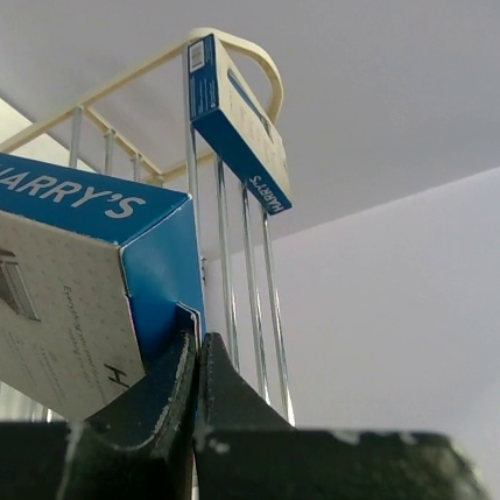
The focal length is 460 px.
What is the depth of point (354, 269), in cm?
103.8
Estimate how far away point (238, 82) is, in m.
0.506
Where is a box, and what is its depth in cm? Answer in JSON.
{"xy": [226, 113], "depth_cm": 44.1}
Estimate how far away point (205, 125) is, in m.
0.446
